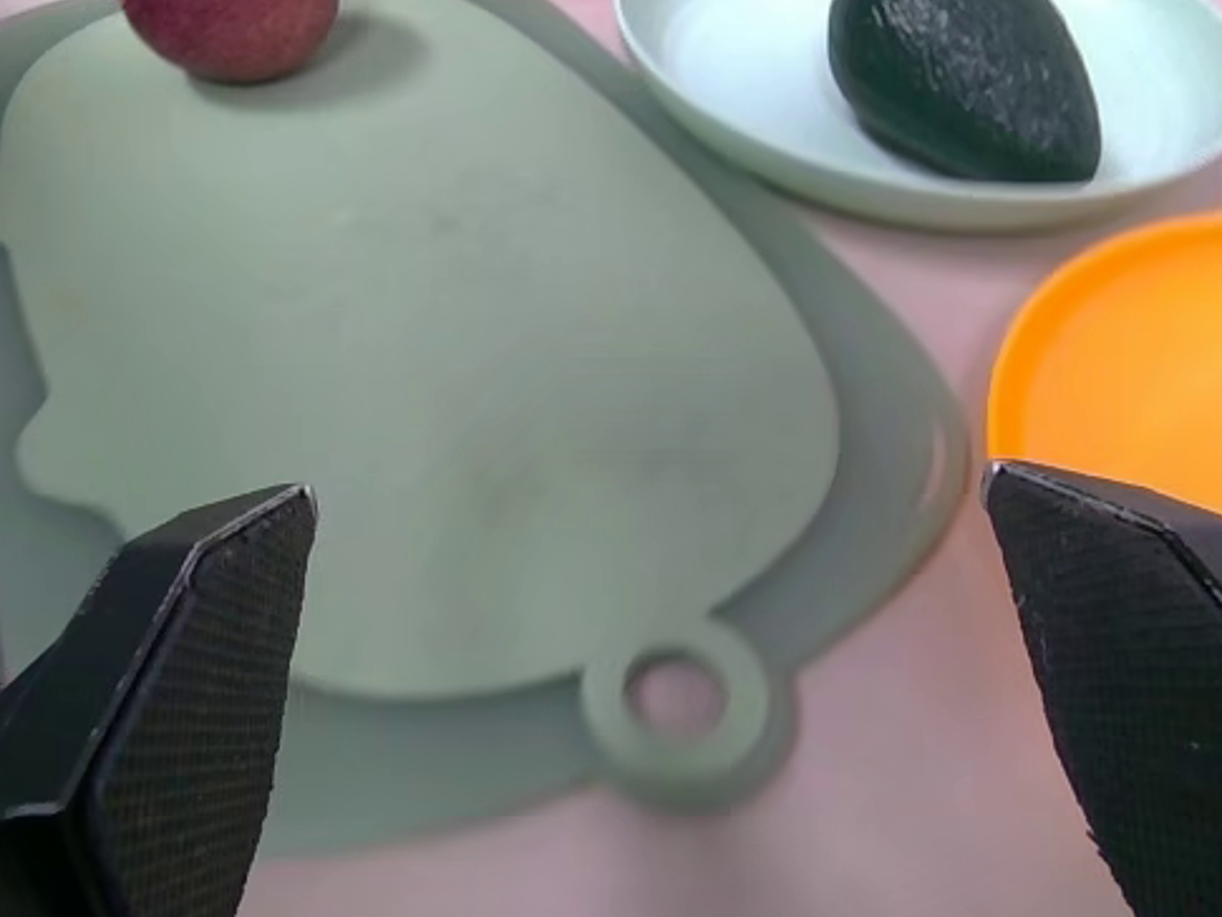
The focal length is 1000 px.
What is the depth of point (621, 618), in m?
0.189
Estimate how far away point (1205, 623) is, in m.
0.068
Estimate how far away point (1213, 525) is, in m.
0.076
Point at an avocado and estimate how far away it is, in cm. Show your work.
Position in the image: (953, 56)
Edge pixels: (830, 52), (1077, 52)
Apparent span = 1077 − 830 = 247 px
Actual span ≈ 6.4 cm
Depth = focal length × actual span ÷ apparent span = 1000 × 6.4 ÷ 247 = 25.9 cm
